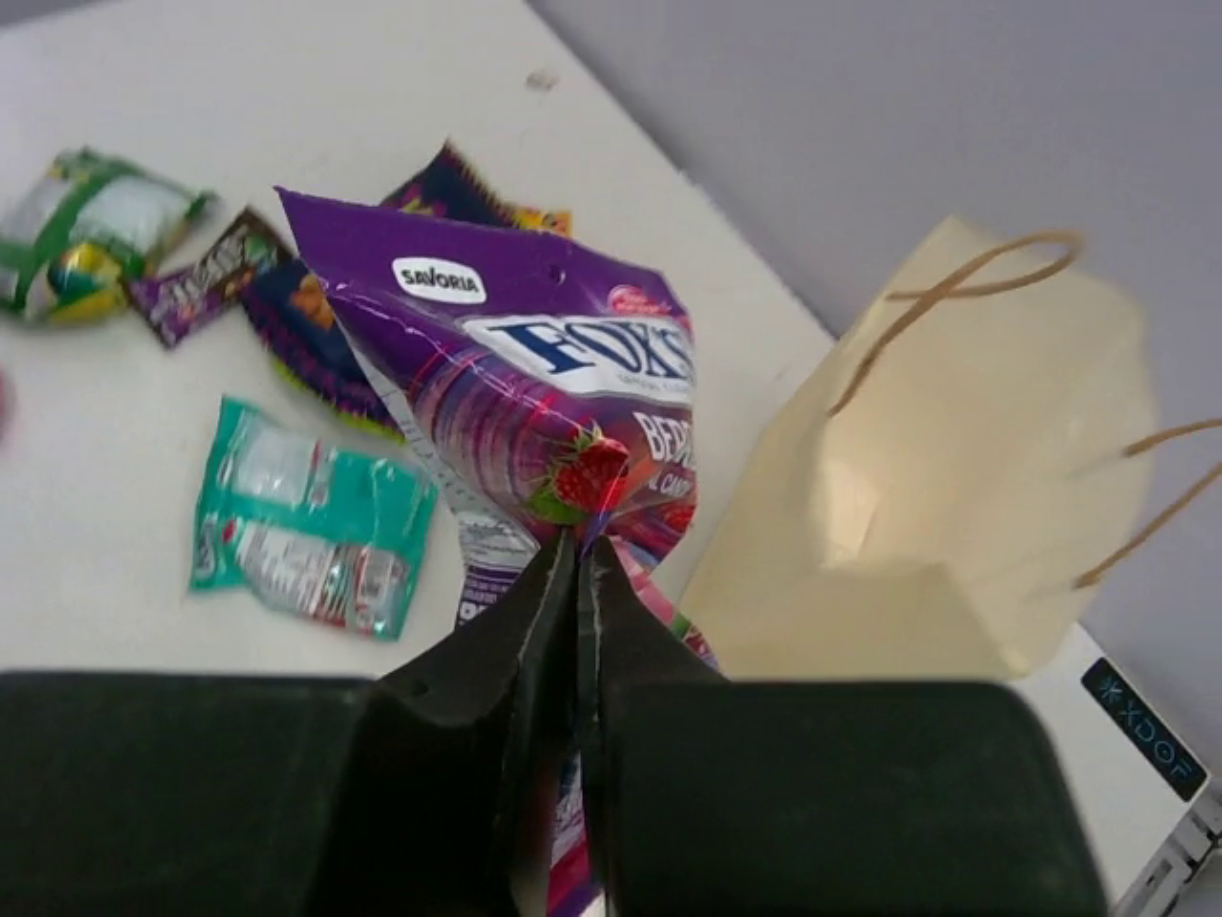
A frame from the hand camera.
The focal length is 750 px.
(1) The green printed packet @ column 312, row 524 width?
a: 15 centimetres
b: 8 centimetres
Solution: a
(2) Say the depth of the paper bag.
a: 95 centimetres
b: 29 centimetres
c: 53 centimetres
Solution: c
(3) Please tell me the depth of the purple packet @ column 180, row 300 as seen from the camera.
a: 116 centimetres
b: 56 centimetres
Solution: b
(4) Estimate how far from the lens the green printed packet @ column 312, row 524 is.
a: 217 centimetres
b: 104 centimetres
c: 50 centimetres
d: 449 centimetres
Solution: c
